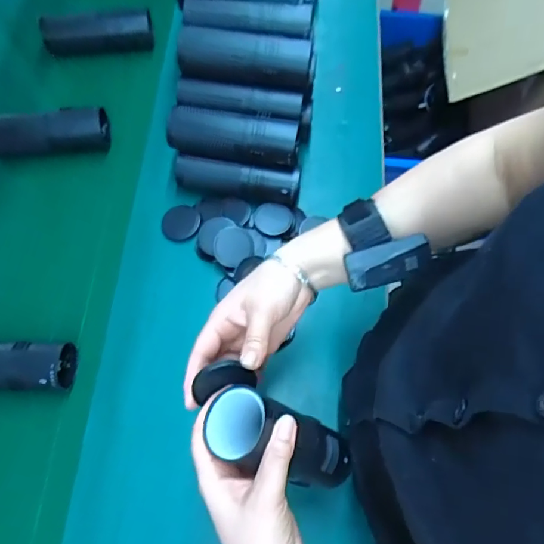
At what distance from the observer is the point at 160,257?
69.4 cm

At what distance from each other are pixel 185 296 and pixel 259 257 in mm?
167

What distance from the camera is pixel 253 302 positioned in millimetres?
391

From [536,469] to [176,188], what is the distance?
56.9 centimetres

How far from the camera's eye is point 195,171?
63.0cm

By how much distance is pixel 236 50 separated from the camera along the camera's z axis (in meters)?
0.568

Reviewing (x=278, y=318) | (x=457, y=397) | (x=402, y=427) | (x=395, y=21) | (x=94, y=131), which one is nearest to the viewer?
(x=457, y=397)

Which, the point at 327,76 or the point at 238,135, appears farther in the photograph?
the point at 327,76

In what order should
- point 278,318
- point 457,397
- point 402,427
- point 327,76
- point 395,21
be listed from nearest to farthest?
point 457,397
point 402,427
point 278,318
point 327,76
point 395,21

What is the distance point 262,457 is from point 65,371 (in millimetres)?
316

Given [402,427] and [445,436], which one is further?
[402,427]

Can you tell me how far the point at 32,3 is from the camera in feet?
2.849

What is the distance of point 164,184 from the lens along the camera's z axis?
2.153 feet

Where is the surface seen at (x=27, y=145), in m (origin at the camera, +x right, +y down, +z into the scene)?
(-0.341, -0.176, 0.664)

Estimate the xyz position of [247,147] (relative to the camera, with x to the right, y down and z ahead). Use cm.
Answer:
(-3.1, -15.7, 58.5)

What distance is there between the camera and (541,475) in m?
0.169

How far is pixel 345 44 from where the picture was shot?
78.7 cm

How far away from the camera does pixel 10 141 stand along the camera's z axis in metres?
0.658

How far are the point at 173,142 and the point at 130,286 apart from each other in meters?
0.222

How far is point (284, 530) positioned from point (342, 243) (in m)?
0.227

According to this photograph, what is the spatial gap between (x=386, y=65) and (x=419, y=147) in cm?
27.3

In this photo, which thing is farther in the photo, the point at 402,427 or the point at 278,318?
the point at 278,318

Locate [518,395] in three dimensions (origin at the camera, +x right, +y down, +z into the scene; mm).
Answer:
(101, 51, 186)
